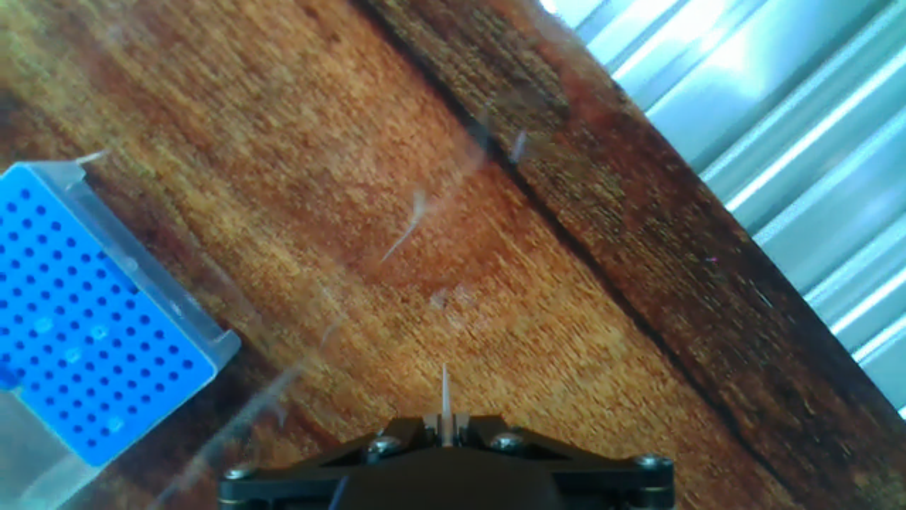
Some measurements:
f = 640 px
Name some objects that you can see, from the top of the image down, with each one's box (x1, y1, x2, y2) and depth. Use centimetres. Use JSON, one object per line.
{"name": "corrugated metal sheet", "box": [541, 0, 906, 418], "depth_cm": 27.9}
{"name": "blue pipette tip box", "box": [0, 162, 239, 509], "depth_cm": 29.2}

